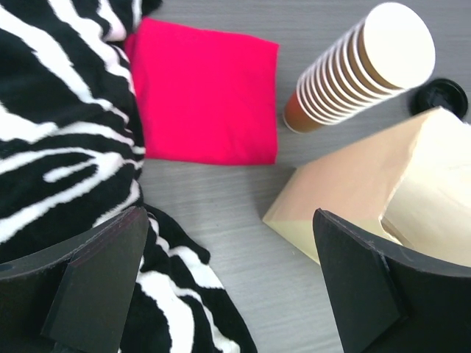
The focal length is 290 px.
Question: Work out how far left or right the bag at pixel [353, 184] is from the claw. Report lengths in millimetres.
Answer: Right: 112 millimetres.

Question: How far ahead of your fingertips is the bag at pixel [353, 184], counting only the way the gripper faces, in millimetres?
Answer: 82 millimetres.

